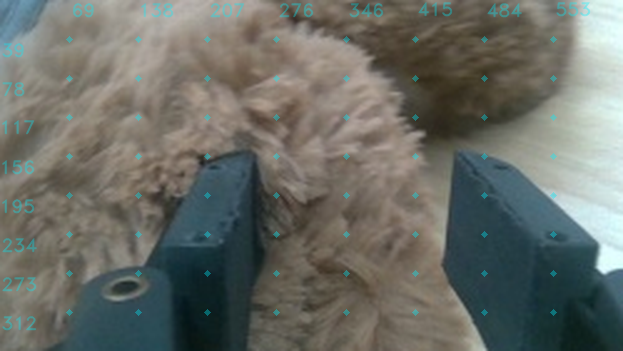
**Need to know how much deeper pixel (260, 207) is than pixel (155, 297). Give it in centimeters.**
Just about 3.0 centimeters.

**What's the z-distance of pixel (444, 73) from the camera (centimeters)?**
It's 17.5 centimeters away.

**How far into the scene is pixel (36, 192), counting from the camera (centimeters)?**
Close to 9.5 centimeters.

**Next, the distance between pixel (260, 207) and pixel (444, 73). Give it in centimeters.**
Roughly 10.2 centimeters.

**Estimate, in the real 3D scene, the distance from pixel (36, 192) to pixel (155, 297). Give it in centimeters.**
About 4.3 centimeters, straight-line.

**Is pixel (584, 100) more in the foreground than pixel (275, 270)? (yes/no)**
No

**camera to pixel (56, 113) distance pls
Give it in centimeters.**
The depth is 9.8 centimeters.

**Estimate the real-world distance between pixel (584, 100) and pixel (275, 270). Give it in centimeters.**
Looks like 14.7 centimeters.

